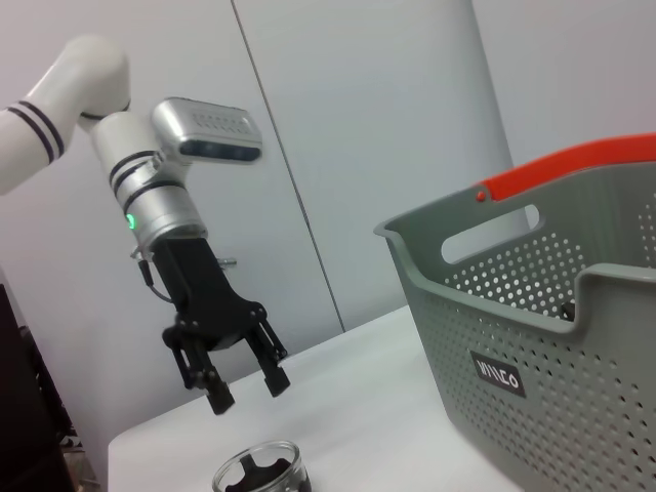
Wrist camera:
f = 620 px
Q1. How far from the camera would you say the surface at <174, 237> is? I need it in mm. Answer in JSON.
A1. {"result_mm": 557}

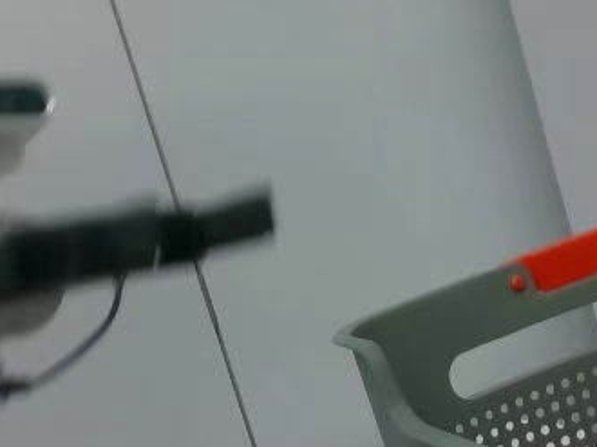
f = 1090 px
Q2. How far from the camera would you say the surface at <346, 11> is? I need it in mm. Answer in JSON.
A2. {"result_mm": 952}

